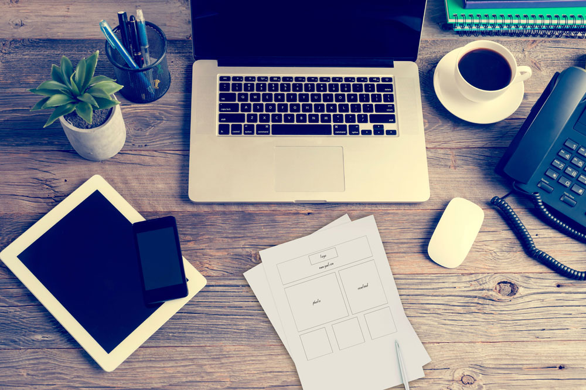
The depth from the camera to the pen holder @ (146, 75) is 95.1 cm.
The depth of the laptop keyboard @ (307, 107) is 98.5 cm.
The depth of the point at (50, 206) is 95.1 cm.
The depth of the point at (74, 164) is 97.1 cm.
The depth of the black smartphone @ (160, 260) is 90.2 cm.
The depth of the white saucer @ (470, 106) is 100.5 cm.
